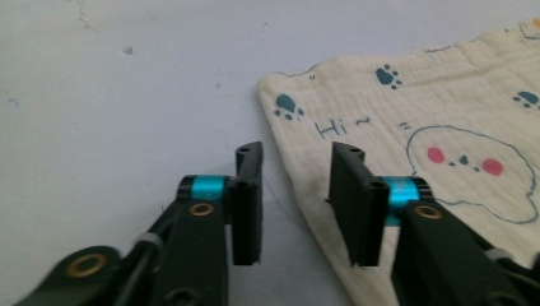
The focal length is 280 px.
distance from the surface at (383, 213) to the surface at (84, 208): 11 cm
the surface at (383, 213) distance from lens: 7 cm
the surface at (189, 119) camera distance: 13 cm
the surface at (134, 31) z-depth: 17 cm
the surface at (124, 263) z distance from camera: 6 cm
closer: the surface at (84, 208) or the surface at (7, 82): the surface at (84, 208)
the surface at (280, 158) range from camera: 13 cm
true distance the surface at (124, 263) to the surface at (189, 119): 9 cm
